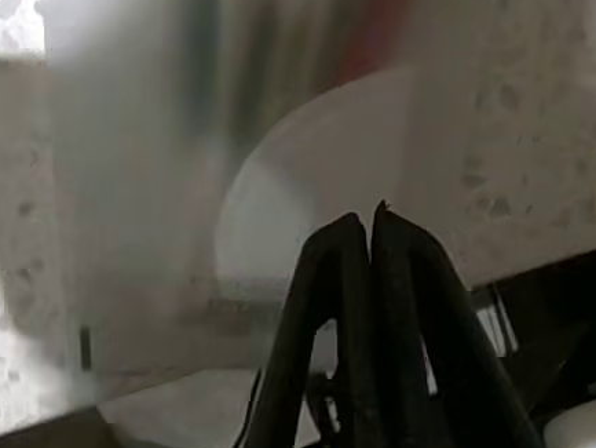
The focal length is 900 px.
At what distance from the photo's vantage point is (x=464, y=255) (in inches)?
6.50

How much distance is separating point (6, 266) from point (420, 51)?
0.08 meters

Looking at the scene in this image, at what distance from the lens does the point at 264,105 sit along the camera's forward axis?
15.0 cm

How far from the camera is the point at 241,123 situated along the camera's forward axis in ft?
0.50

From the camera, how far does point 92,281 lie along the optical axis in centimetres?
16.6

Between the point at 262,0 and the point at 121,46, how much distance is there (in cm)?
2.4

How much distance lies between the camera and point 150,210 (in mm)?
159

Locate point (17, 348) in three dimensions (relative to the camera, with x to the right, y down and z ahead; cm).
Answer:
(-5.5, 2.4, 17.2)

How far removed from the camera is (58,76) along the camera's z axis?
0.15m

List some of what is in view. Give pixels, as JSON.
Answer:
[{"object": "clear-wrapped toiletry packet", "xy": [267, 46]}]

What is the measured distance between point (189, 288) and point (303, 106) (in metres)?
0.04

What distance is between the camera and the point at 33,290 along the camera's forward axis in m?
0.17

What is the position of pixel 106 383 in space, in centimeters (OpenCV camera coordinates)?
(-3.8, 3.2, 17.7)

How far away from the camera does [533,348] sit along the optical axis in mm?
338

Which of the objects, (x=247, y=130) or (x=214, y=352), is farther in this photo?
(x=214, y=352)
